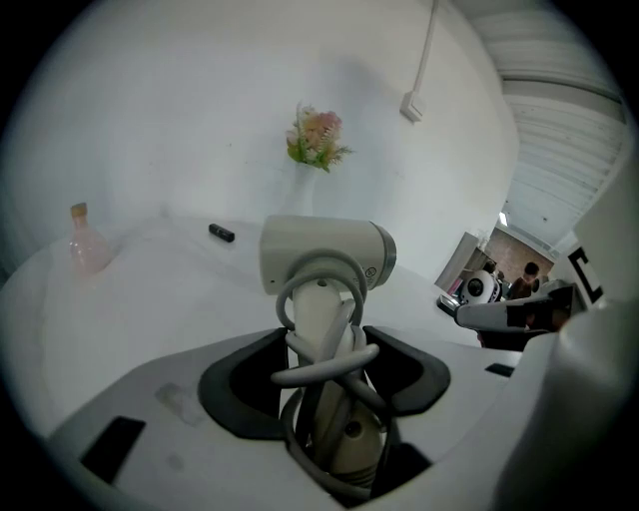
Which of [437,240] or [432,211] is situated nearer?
[432,211]

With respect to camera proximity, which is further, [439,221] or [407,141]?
[439,221]

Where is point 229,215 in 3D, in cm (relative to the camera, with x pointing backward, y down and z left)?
(-40.2, -11.9, 27.9)

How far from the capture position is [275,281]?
0.117 meters

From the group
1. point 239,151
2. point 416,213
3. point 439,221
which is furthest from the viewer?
point 439,221

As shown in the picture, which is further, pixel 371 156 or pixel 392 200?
pixel 392 200

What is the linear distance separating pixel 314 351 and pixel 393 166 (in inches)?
24.70

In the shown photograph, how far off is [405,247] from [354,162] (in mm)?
513

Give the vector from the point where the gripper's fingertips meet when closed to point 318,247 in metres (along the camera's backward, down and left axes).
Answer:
(-0.006, -0.059, 0.012)

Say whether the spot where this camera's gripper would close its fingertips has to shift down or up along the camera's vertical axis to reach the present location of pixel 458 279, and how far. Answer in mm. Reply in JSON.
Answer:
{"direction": "down", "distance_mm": 160}

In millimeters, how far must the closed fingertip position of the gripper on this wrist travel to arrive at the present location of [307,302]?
29

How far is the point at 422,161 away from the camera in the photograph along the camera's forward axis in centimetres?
51.5

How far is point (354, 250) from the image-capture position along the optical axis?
0.402 ft

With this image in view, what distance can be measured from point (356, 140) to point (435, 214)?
23.84 inches

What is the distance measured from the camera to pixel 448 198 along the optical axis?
2.229 feet

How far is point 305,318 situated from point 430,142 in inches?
31.79

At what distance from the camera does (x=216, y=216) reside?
0.389m

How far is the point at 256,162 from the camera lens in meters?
0.357

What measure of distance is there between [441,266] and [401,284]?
956mm

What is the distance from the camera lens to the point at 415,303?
0.333 meters

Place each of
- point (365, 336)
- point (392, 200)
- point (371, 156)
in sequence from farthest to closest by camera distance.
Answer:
point (392, 200) > point (371, 156) > point (365, 336)

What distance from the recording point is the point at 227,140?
301 mm

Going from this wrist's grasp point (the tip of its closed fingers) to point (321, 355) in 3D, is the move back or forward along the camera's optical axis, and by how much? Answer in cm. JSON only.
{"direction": "back", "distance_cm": 3.0}

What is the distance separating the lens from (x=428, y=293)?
0.408 metres

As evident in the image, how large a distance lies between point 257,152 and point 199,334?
0.429 metres

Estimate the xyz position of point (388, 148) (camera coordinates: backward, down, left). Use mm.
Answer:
(-449, -381, -236)

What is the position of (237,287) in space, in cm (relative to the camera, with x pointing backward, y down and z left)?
(-21.3, 5.2, 13.3)
